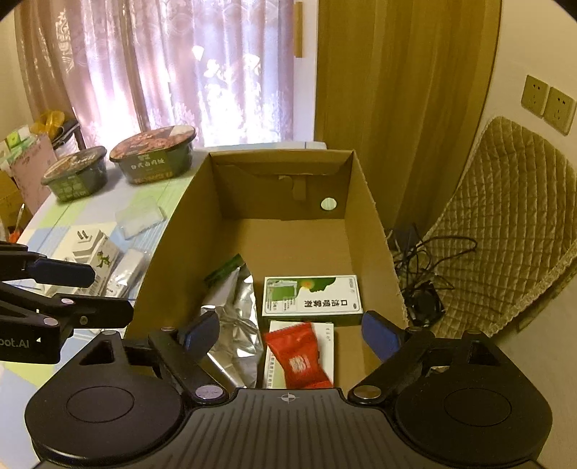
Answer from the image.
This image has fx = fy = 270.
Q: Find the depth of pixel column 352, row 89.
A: 54.8 centimetres
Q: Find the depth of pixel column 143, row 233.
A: 43.5 centimetres
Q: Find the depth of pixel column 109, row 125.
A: 125.4 centimetres
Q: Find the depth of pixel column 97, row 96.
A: 110.0 centimetres
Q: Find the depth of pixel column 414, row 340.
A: 8.2 centimetres
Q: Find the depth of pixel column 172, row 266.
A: 26.2 centimetres
